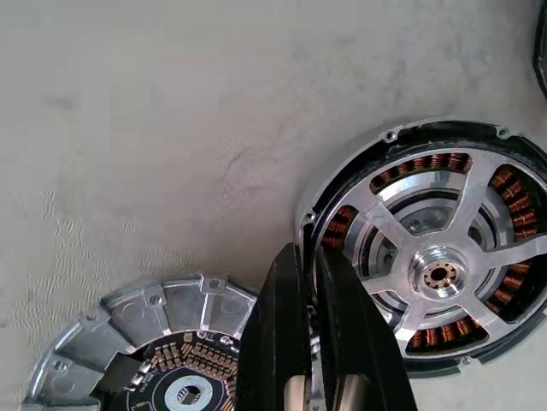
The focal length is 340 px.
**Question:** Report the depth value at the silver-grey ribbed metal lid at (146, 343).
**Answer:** The silver-grey ribbed metal lid at (146, 343) has a depth from the camera of 3.7 inches.

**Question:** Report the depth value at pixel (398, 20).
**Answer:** Pixel (398, 20) has a depth from the camera of 5.0 inches.

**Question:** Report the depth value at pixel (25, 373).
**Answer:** Pixel (25, 373) has a depth from the camera of 3.8 inches.

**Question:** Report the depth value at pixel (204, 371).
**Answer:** Pixel (204, 371) has a depth from the camera of 4.1 inches.

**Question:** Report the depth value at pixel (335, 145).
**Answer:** Pixel (335, 145) has a depth from the camera of 4.9 inches.

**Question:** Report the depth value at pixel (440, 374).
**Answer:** Pixel (440, 374) has a depth from the camera of 4.2 inches.

